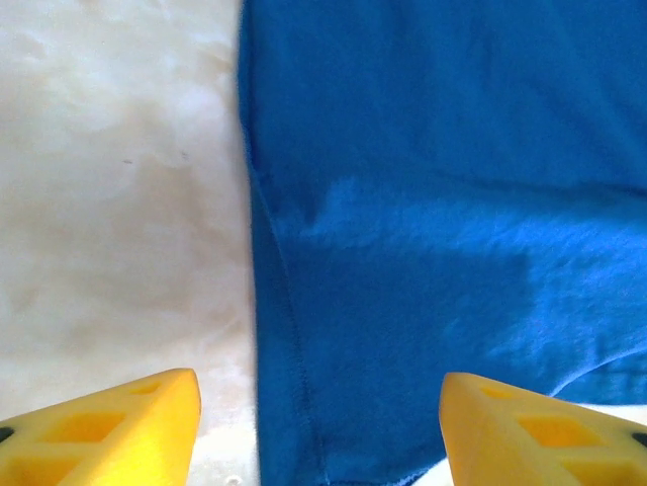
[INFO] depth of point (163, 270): 154 millimeters.
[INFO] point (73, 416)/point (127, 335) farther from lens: Point (127, 335).
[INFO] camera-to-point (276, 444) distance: 162 millimeters.
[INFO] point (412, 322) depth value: 179 millimeters.
